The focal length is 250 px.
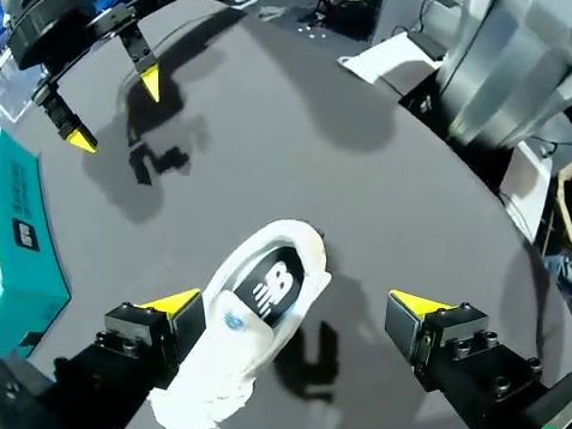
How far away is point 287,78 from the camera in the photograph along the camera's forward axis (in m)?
0.385

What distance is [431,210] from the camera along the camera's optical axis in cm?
30.8

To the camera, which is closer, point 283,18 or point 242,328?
point 242,328

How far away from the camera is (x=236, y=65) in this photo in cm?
40.0

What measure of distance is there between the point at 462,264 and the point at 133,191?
48.1 cm

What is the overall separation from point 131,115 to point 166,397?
0.436 m

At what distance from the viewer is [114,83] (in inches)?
16.21

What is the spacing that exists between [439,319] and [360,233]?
0.791 feet

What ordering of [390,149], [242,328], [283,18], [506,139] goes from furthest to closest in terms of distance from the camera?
[283,18] > [506,139] > [390,149] > [242,328]

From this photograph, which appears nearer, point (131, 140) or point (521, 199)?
point (131, 140)

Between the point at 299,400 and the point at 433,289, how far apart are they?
21.8cm

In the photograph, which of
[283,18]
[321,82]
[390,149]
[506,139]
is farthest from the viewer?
[283,18]

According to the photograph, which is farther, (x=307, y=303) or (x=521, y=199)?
(x=521, y=199)

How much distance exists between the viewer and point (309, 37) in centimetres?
151.4

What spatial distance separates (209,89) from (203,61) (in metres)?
0.090

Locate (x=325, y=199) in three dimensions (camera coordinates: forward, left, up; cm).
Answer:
(31.8, -5.0, 1.9)

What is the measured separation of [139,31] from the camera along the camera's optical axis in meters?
0.162

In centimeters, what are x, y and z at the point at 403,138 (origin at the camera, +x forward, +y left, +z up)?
(34.4, -17.7, 11.5)

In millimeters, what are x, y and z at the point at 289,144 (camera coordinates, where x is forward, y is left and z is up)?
(344, -4, 97)

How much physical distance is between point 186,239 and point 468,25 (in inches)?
29.46

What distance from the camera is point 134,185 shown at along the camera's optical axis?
33.2 cm

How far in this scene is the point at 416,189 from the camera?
318mm

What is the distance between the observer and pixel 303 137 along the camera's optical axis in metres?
0.347
